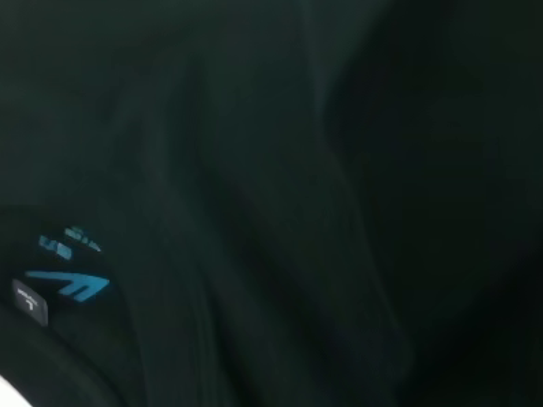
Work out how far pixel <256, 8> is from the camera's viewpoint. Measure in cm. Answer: Looks like 28.5 cm.
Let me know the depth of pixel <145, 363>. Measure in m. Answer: Somewhere near 0.274 m.
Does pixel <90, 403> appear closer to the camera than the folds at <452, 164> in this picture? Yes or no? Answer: no
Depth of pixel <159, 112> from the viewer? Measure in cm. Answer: Approximately 29.8 cm.
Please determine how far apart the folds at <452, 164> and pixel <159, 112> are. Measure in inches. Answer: About 4.9 in, straight-line.
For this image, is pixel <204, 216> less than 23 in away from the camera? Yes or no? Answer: yes
